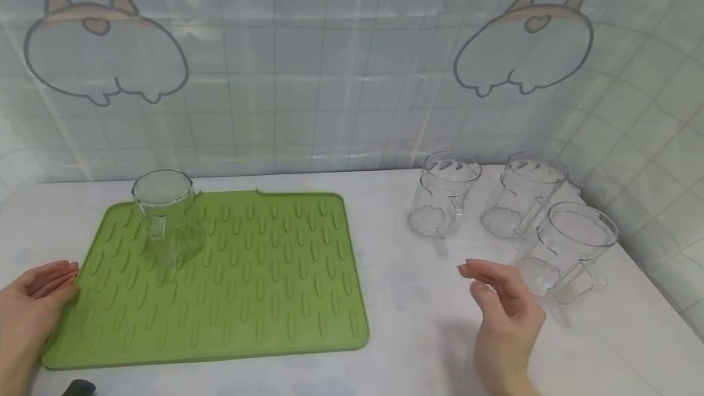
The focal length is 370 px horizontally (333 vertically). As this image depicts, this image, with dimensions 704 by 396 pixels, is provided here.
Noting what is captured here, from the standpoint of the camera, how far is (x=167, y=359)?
42.0 centimetres

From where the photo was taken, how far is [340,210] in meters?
0.632

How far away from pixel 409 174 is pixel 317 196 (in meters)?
0.192

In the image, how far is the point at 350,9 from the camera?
0.518 m

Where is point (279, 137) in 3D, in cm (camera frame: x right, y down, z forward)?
(-12.8, -11.7, 65.1)

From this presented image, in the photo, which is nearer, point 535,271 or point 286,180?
point 535,271

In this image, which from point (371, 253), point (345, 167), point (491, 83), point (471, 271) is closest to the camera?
point (471, 271)

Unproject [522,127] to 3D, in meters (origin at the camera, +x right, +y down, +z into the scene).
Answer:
(0.307, -0.141, 0.723)

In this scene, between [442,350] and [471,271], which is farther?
[442,350]

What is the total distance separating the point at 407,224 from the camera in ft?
2.026

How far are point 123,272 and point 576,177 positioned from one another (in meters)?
0.794

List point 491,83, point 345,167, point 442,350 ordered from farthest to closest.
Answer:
1. point 345,167
2. point 491,83
3. point 442,350

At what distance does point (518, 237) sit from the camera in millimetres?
611

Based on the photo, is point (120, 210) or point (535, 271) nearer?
point (535, 271)

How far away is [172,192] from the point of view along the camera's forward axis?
1.733 ft

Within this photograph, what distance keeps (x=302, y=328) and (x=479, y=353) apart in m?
0.211

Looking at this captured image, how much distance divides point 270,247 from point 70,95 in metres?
0.389

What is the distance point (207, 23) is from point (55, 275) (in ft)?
1.397

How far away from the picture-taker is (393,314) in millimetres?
491

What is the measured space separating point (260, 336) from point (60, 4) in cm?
52.0

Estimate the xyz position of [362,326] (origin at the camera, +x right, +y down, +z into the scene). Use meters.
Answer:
(0.013, 0.182, 0.475)

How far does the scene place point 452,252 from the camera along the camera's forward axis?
0.586 m

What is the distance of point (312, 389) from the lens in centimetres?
41.4
